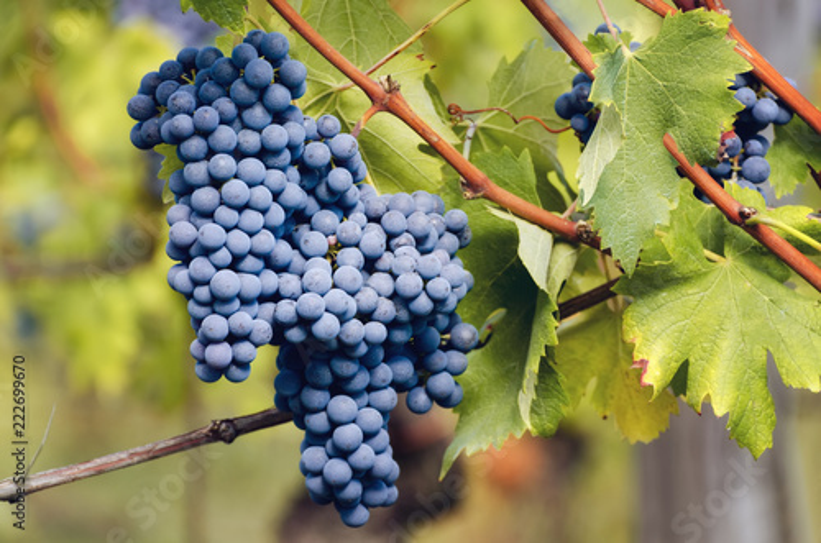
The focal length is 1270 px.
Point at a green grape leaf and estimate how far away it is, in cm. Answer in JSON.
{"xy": [514, 333], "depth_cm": 58.9}
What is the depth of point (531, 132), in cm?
64.1
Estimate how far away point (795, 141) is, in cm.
60.4
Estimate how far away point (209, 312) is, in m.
0.50
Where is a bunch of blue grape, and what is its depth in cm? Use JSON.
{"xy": [306, 263], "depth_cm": 51.6}
